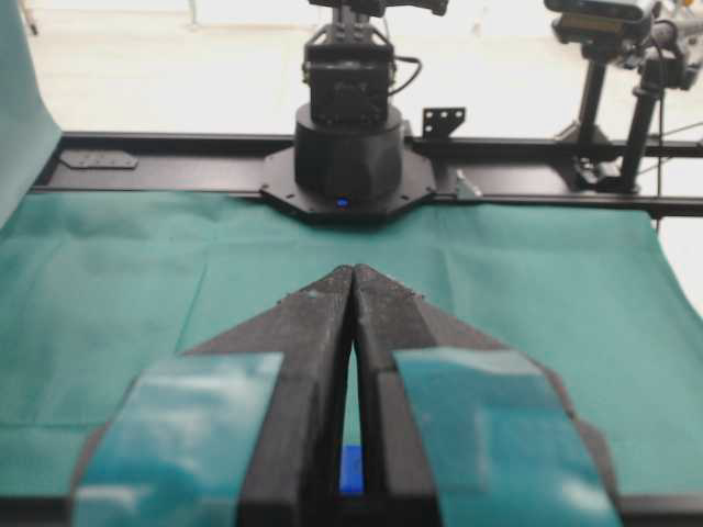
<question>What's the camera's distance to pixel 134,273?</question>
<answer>Roughly 68.7 cm</answer>
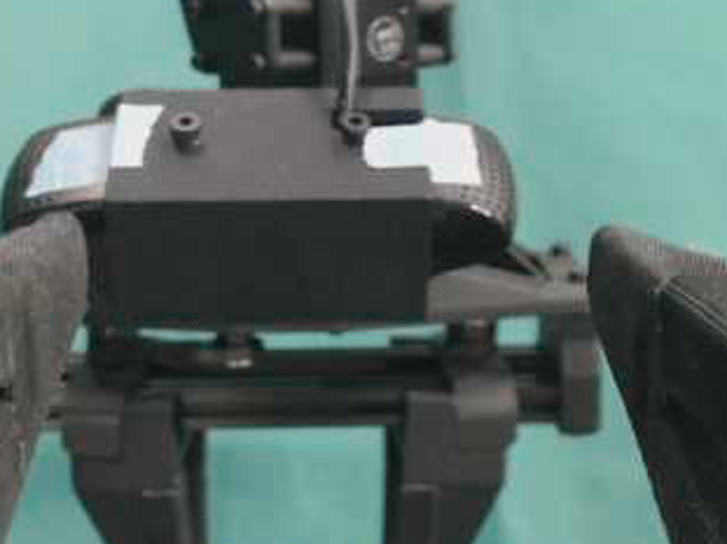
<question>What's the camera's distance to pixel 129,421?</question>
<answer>Roughly 26.6 cm</answer>
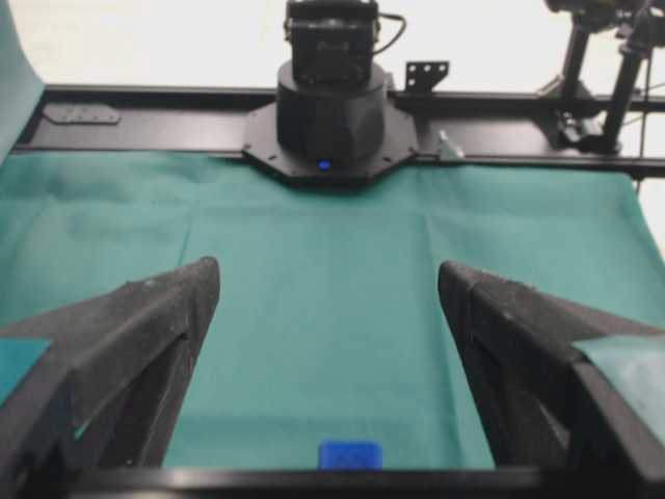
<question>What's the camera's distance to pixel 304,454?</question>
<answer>Roughly 46.2 cm</answer>
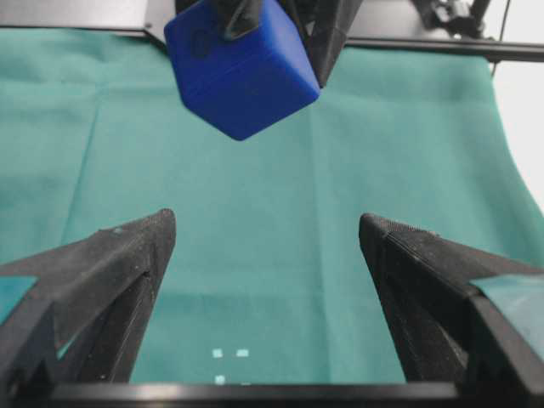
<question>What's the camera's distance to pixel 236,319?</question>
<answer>Roughly 46.5 cm</answer>
